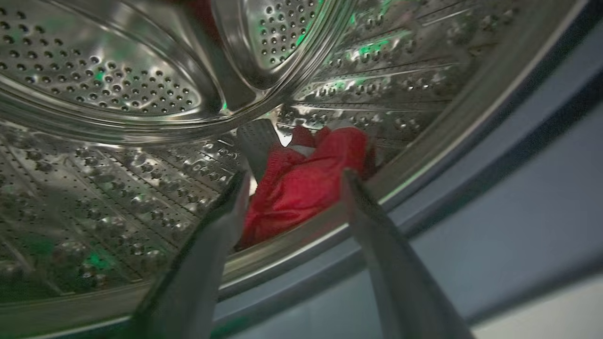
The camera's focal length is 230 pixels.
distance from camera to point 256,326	16.1 centimetres
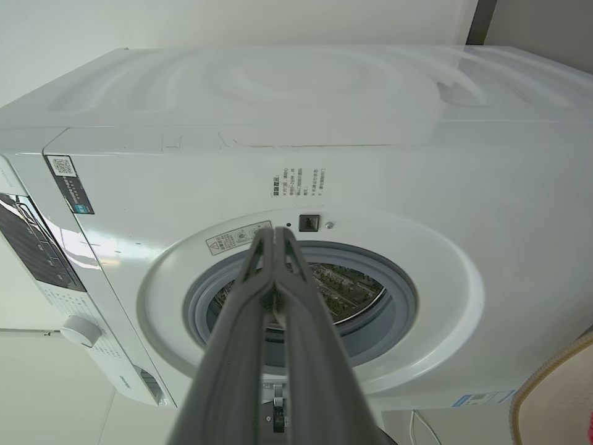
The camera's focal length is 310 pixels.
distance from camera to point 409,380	56.4 centimetres
